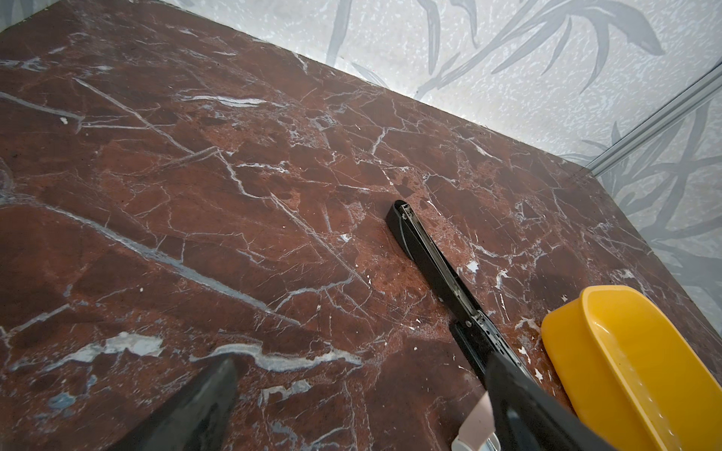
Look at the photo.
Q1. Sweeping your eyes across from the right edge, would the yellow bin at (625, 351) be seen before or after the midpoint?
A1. Before.

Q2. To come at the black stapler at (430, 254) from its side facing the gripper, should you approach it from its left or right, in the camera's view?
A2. Left.

